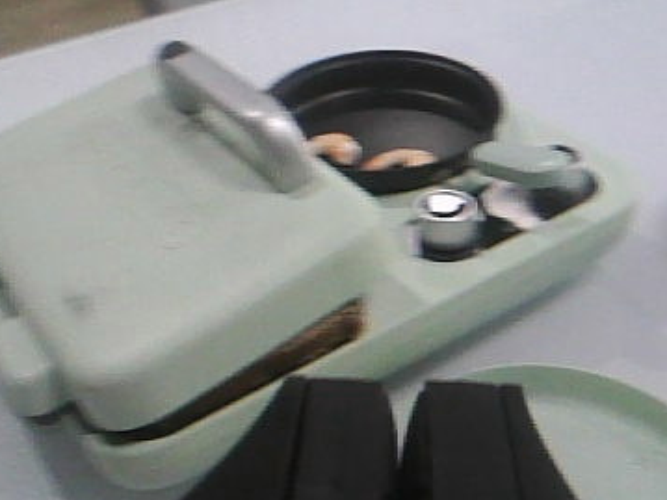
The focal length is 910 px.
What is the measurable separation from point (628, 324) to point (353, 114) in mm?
246

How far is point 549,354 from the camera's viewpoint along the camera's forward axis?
1.684ft

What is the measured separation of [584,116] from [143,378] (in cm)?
46.5

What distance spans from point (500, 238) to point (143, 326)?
20.6 centimetres

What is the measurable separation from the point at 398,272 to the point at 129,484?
6.72 inches

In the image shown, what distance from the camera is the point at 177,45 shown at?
1.685 feet

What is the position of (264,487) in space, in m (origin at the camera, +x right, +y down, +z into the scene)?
(-0.006, 0.023, 0.088)

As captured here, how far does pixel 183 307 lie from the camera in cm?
40.7

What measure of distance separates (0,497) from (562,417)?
287 mm

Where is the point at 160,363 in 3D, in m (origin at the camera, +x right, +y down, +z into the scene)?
(-0.073, 0.048, 0.395)

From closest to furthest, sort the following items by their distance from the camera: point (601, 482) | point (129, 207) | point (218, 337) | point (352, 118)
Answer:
point (218, 337) < point (601, 482) < point (129, 207) < point (352, 118)

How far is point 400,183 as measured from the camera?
54.5 centimetres

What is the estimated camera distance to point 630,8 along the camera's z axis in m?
0.89

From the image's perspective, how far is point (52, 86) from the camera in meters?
0.85

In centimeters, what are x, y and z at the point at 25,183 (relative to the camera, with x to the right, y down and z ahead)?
(-16.7, -3.7, 51.4)

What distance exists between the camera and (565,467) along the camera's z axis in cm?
44.1

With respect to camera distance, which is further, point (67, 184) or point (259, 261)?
point (67, 184)

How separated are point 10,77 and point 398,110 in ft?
1.35

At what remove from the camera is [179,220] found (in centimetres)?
45.4

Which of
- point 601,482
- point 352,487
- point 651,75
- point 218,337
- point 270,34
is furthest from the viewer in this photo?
point 270,34

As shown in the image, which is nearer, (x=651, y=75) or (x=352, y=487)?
(x=352, y=487)

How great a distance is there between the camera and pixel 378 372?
470 mm

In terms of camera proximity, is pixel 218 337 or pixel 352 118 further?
pixel 352 118
